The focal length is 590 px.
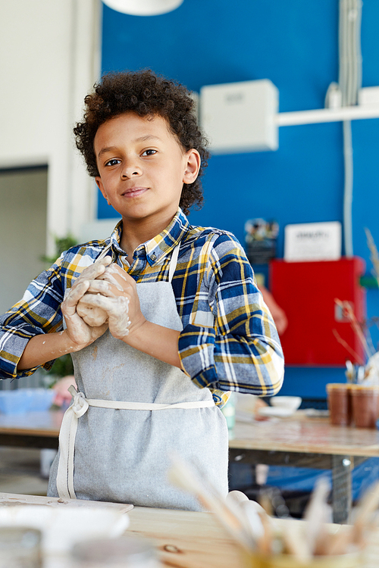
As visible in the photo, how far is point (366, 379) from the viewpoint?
218cm

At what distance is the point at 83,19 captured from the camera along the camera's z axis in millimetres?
4461

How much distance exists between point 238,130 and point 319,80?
2.07 ft

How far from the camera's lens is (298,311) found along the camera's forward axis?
3637 millimetres

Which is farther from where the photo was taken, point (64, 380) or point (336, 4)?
point (336, 4)

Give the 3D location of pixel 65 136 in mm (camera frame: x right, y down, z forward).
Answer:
(-927, -1102, 4402)

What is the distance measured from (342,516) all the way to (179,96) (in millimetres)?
1188

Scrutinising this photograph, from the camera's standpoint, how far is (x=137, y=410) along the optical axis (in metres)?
0.87

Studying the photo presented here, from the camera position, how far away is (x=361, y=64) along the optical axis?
3.77 meters

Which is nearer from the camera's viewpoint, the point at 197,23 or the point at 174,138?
the point at 174,138

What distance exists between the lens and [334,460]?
65.0 inches

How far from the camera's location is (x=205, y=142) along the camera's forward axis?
127cm

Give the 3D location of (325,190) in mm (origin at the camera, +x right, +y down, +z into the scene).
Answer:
(876, -603, 3791)

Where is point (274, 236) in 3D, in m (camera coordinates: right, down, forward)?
(0.56, -0.31, 3.87)

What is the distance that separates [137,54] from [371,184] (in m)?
1.99

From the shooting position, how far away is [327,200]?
3.78 metres

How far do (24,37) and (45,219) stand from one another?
2.34 metres

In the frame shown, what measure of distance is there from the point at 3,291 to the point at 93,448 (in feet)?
19.3

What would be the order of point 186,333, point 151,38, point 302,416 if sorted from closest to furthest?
1. point 186,333
2. point 302,416
3. point 151,38

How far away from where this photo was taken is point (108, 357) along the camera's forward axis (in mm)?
921

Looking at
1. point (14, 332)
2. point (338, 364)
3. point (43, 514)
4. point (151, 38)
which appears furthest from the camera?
point (151, 38)

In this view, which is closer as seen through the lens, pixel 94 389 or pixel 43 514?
pixel 43 514

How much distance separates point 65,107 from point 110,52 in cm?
55
